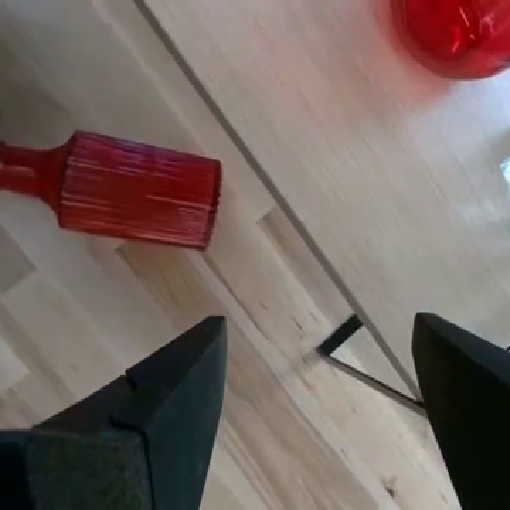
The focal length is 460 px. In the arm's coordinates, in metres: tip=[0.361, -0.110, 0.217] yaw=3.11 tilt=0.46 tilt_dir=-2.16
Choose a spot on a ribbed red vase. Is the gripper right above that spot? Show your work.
Ribbed red vase: at (129, 190)
Where the gripper would land: (212, 288)
Offset right in the picture ≈ -0.053 m
Offset up in the picture ≈ 0.056 m
Picture right, in the arm's axes = (cos(yaw), sin(yaw)) = (cos(3.11), sin(3.11)) = (-1.000, 0.032)
Picture up, in the arm's axes = (-sin(yaw), cos(yaw)) = (-0.032, -1.000)
Move = offset right × picture right + offset up × picture up = -0.053 × (-1.000, 0.032) + 0.056 × (-0.032, -1.000) = (0.051, -0.058) m
New position = tip + move = (0.361, -0.110) + (0.051, -0.058) = (0.412, -0.168) m
Length of the move = √(0.051² + (-0.058)²) = 0.077 m
Lined up (within 0.02 m)? 0.077 ≥ 0.02, so no
